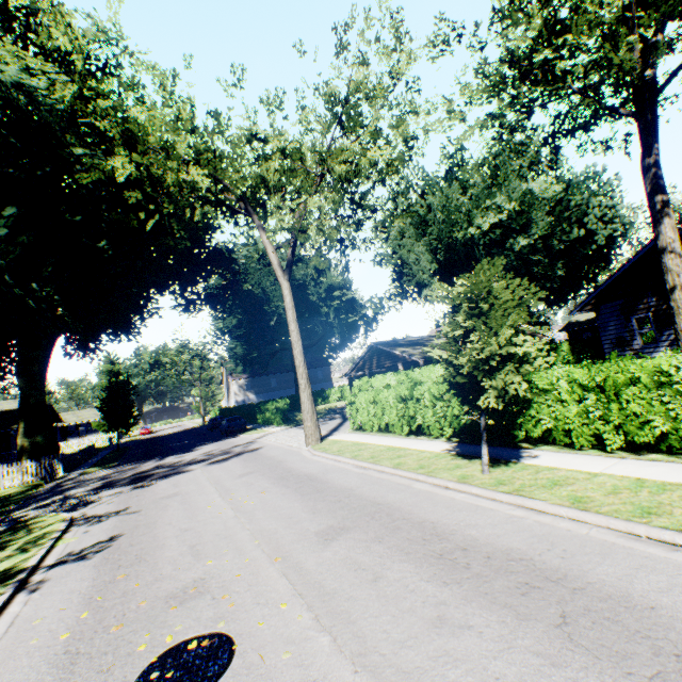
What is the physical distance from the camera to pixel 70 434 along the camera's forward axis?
59625mm

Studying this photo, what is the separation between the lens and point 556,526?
18.5ft

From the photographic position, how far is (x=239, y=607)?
4.99 metres

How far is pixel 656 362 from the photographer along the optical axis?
760 cm

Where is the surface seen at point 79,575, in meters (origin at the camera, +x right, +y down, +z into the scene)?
(-5.47, 4.91, 7.13)

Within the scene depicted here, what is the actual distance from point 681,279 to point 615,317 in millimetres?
7210

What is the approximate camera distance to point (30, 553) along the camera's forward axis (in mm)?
8742

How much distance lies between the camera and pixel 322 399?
53.6 m

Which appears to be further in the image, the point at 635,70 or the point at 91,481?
the point at 91,481

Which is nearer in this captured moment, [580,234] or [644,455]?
[644,455]

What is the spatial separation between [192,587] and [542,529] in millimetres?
5974

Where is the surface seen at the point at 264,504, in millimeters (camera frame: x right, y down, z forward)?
(-2131, 4576, 9539)

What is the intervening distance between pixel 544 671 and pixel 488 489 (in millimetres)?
4468

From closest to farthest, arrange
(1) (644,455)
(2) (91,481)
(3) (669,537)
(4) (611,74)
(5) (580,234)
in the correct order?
(3) (669,537) < (1) (644,455) < (4) (611,74) < (2) (91,481) < (5) (580,234)

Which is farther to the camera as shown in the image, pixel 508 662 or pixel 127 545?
pixel 127 545

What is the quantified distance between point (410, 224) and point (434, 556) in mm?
36146

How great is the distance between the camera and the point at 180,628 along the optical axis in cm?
477

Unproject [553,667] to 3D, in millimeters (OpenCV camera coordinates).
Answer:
(1985, 3049, 3184)

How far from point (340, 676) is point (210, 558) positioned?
425cm

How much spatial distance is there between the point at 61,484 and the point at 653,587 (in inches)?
1041

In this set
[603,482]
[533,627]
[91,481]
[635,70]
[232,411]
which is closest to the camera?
[533,627]

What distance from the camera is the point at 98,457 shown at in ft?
107

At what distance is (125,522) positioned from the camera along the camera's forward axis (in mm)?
10289
